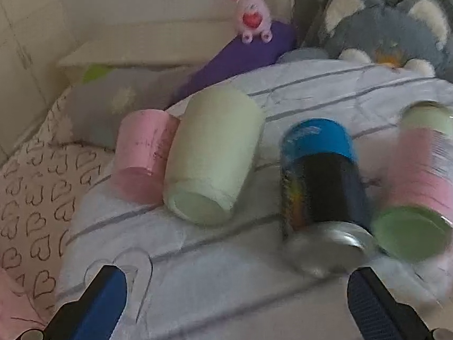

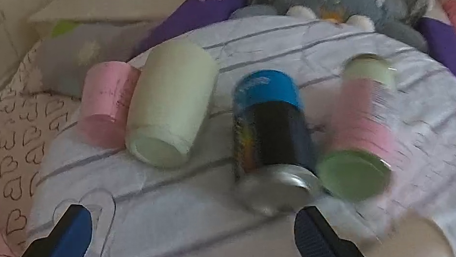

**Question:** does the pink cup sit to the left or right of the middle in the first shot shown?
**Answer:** left

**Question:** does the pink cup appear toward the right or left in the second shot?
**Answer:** left

